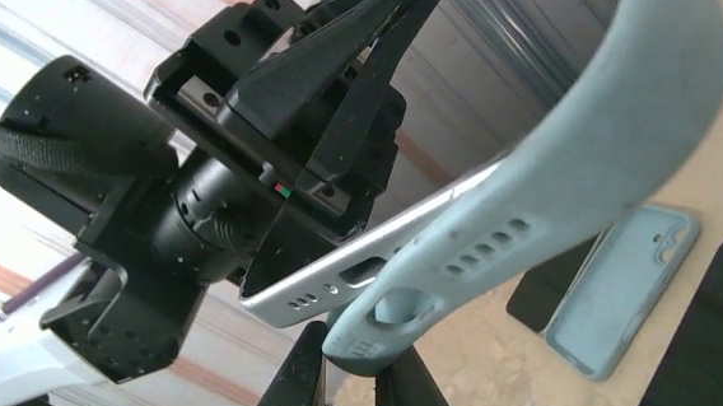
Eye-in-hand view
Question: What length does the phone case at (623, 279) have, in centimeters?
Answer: 15.2 cm.

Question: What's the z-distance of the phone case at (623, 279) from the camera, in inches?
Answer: 16.3 in.

